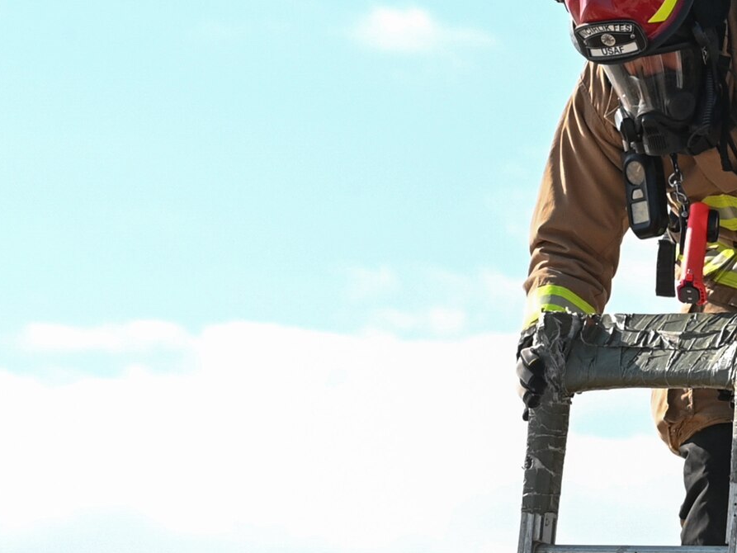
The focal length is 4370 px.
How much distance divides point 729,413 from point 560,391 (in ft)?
3.57

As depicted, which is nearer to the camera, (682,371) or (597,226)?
(682,371)

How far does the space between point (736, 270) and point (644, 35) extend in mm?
1246

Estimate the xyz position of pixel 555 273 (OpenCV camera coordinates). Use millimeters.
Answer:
(506, -8, 11834)

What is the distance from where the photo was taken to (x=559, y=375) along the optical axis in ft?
34.4

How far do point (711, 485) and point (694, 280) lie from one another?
0.55 metres

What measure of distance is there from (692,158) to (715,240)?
0.33m

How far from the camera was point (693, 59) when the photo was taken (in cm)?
1116

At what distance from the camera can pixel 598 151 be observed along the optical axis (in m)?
12.0

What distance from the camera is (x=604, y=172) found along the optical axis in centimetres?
1200

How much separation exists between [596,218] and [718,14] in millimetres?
1018

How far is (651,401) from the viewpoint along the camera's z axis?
39.6 feet

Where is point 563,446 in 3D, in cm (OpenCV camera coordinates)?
(47, 41, 1057)

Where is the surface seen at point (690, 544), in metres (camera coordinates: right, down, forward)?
(0.82, 0.68, 11.15)

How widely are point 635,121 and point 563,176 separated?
0.66m

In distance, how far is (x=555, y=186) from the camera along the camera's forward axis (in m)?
12.1

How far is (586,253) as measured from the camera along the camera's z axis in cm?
1200

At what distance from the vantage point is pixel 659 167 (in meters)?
11.7

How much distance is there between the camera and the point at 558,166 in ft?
39.8
